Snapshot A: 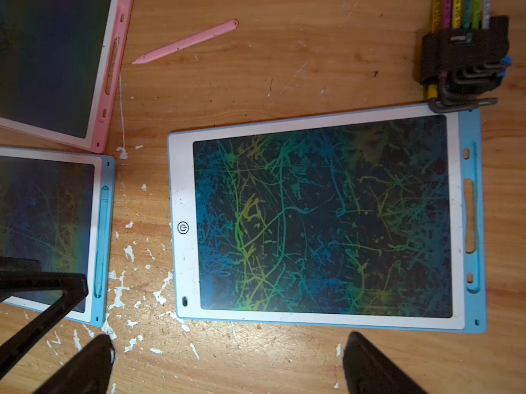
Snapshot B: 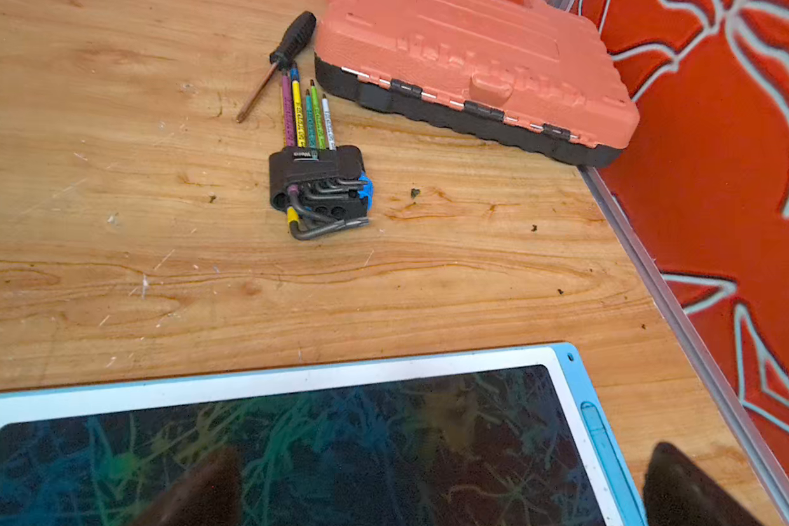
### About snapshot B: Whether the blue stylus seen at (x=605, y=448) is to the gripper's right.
Yes.

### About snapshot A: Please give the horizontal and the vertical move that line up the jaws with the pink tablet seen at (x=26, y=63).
26.0 centimeters left, 10.4 centimeters up.

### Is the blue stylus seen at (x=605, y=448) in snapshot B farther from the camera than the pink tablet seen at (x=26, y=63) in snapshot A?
No.

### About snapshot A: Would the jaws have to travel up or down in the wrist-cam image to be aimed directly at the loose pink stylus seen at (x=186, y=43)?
Up.

